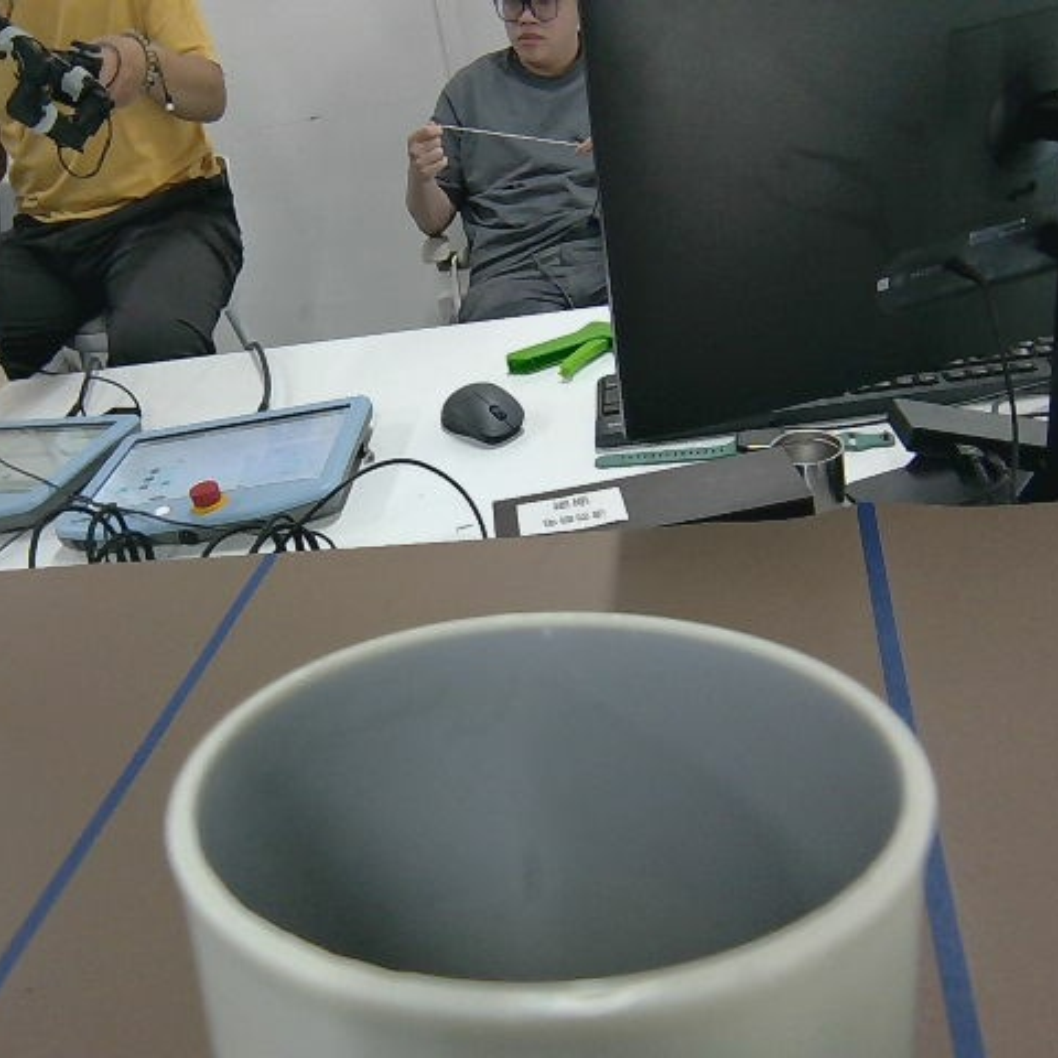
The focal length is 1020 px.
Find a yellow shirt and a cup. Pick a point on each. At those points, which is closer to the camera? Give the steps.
Yellow shirt: at (157, 153), depth ≈ 179.5 cm
Cup: at (545, 836), depth ≈ 14.9 cm
Compare the depths: 14.9 < 179.5
Closer to the camera: cup
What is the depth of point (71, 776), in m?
0.57
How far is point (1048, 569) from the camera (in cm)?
54.4
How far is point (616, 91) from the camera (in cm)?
56.6
